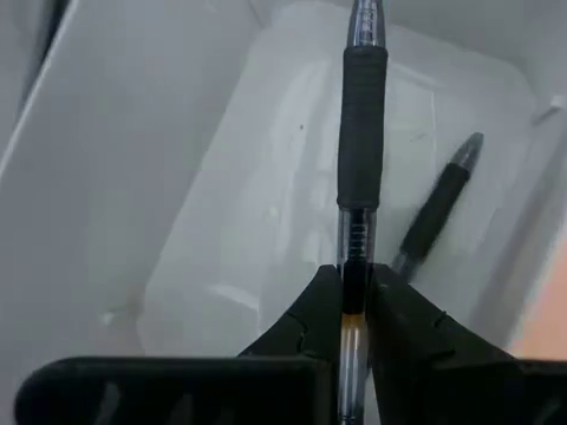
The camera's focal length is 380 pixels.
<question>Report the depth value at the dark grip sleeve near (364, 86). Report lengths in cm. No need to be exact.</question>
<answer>About 9 centimetres</answer>
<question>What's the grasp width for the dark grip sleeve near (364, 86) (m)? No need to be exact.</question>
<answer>About 0.01 metres</answer>
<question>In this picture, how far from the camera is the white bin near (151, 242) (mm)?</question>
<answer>About 166 millimetres</answer>
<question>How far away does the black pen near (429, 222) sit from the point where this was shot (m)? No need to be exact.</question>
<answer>About 0.15 metres</answer>
